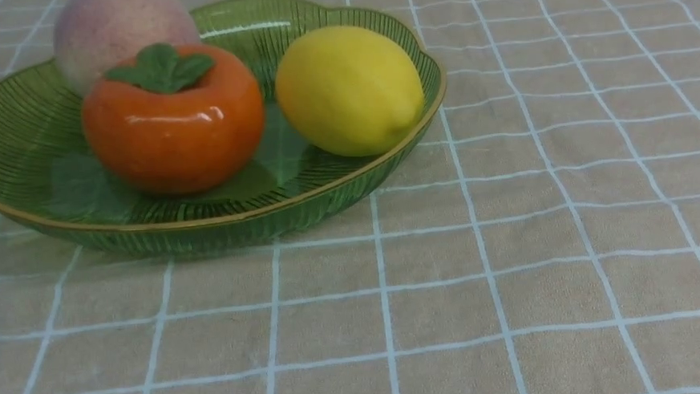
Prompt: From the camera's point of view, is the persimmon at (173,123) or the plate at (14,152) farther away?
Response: The plate is deeper.

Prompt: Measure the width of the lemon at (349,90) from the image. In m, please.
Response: Close to 0.075 meters.

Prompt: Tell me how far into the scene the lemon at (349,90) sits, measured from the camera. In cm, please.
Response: It's roughly 35.2 centimeters from the lens.

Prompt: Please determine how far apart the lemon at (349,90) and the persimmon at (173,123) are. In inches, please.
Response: Just about 3.3 inches.

